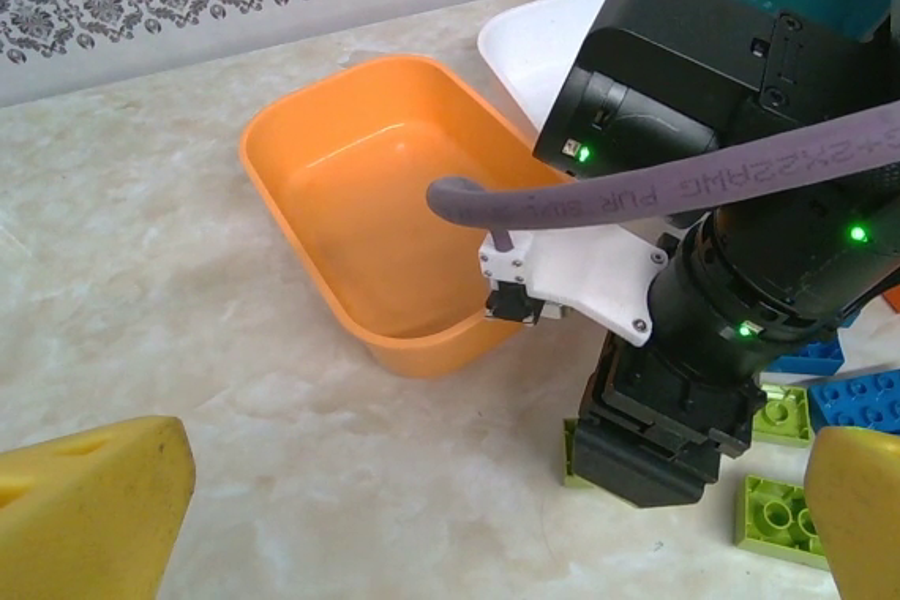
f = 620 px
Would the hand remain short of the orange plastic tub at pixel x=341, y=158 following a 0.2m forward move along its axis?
Yes.
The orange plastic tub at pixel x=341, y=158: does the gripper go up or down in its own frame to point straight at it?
Down.
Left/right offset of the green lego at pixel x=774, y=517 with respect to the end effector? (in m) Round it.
0.14m to the right.
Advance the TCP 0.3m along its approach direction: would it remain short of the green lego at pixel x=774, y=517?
No.
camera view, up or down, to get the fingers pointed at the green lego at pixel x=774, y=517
Down.
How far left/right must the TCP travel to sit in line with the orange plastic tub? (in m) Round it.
0.13m to the left.
